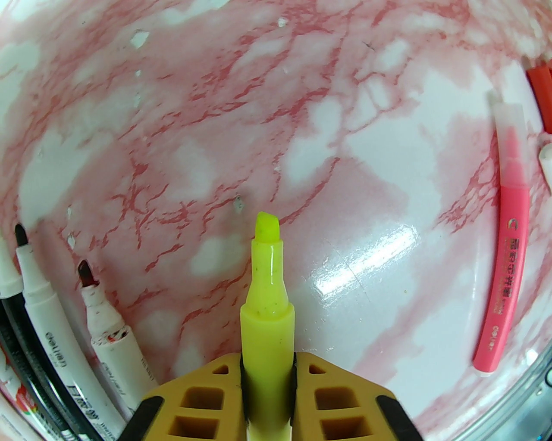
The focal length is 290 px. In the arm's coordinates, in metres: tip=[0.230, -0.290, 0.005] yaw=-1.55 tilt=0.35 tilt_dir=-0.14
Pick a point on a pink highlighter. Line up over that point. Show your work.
Pink highlighter: pixel (509, 275)
Spot straight below the gripper: (252, 355)
Offset right in the picture ≈ 0.110 m
Offset up in the picture ≈ 0.023 m
Picture right, in the arm's axes = (cos(yaw), sin(yaw)) = (cos(-1.55), sin(-1.55)) = (0.021, -1.000)
Picture up, in the arm's axes = (-sin(yaw), cos(yaw)) = (1.000, 0.021)
Move = offset right × picture right + offset up × picture up = 0.110 × (0.021, -1.000) + 0.023 × (1.000, 0.021) = (0.025, -0.110) m
Target = tip + move = (0.230, -0.290) + (0.025, -0.110) = (0.255, -0.400) m
Distance to move = √(0.025² + (-0.110)²) = 0.113 m
Lined up before moving (within 0.02 m)? 0.113 ≥ 0.02, so no
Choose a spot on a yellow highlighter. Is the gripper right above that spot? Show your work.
Yellow highlighter: pixel (267, 309)
Spot straight below the gripper: (252, 355)
Offset right in the picture ≈ 0.004 m
Offset up in the picture ≈ 0.025 m
Picture right, in the arm's axes = (cos(yaw), sin(yaw)) = (cos(-1.55), sin(-1.55)) = (0.021, -1.000)
Picture up, in the arm's axes = (-sin(yaw), cos(yaw)) = (1.000, 0.021)
Move = offset right × picture right + offset up × picture up = 0.004 × (0.021, -1.000) + 0.025 × (1.000, 0.021) = (0.025, -0.003) m
Target = tip + move = (0.230, -0.290) + (0.025, -0.003) = (0.255, -0.293) m
Distance to move = √(0.025² + (-0.003)²) = 0.025 m
Lined up (within 0.02 m)? 0.025 ≥ 0.02, so no
